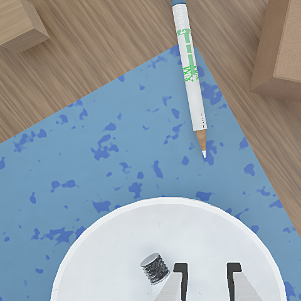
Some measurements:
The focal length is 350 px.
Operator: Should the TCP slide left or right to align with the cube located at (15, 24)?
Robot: left
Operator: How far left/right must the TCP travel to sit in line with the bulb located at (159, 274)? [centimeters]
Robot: left 2.9
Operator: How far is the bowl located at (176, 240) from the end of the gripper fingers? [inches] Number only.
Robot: 2.6
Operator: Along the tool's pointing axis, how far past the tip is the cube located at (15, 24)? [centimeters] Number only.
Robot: 4.5
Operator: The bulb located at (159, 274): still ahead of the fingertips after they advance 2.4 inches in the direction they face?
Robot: no
